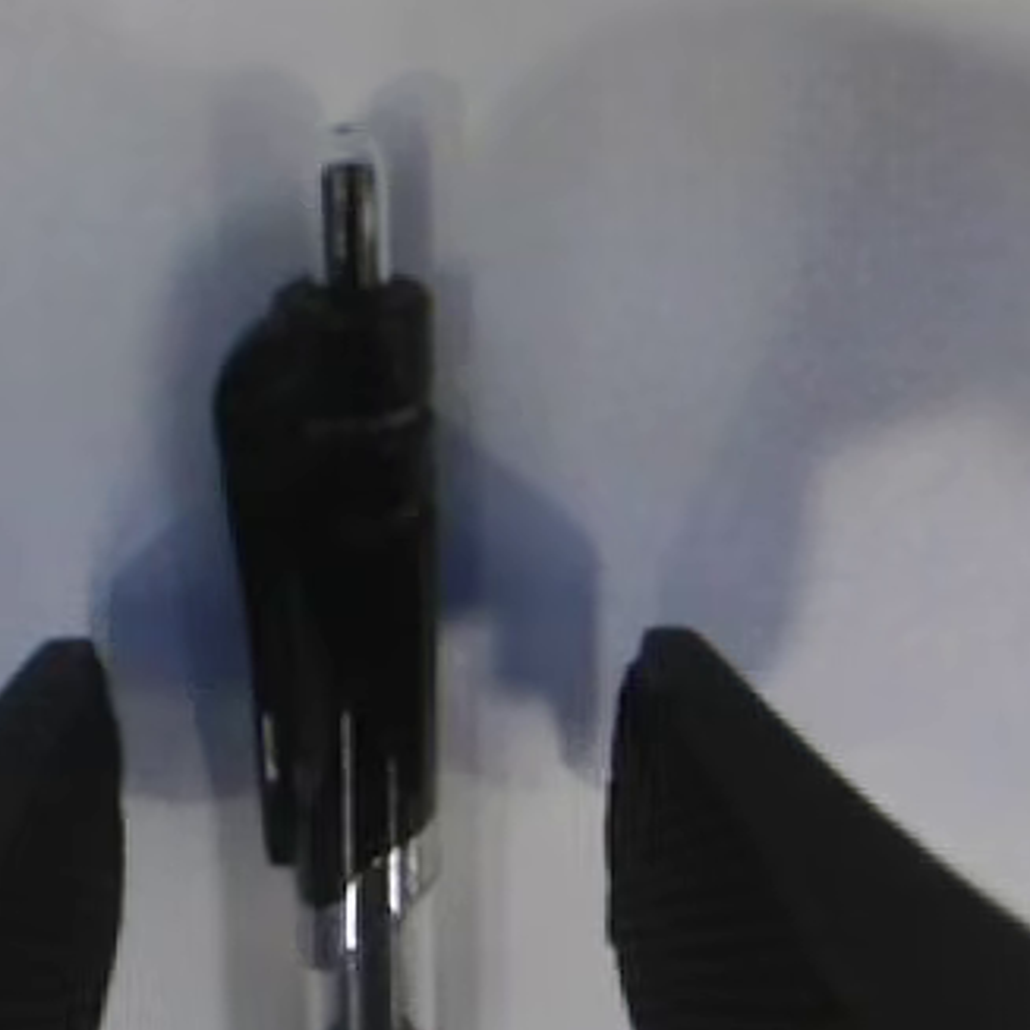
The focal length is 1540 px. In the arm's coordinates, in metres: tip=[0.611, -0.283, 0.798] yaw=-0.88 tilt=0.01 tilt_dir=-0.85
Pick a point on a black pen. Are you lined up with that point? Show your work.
Black pen: pixel (326, 423)
Where the gripper would land: (356, 680)
Gap right in the image ~ -0.003 m
Gap up in the image ~ 0.025 m
Image right, in the arm's axes = (cos(yaw), sin(yaw)) = (cos(-0.88), sin(-0.88)) = (0.637, -0.771)
Image up, in the arm's axes = (-sin(yaw), cos(yaw)) = (0.771, 0.637)
Move = gap right * image right + gap up * image up = -0.003 * (0.637, -0.771) + 0.025 * (0.771, 0.637) = (0.017, 0.018) m
Goal = tip + move = (0.611, -0.283) + (0.017, 0.018) = (0.628, -0.265) m
Length of the move = sqrt(0.017**2 + 0.018**2) = 0.025 m
Lined up (within 0.02 m)? 0.025 >= 0.02, so no
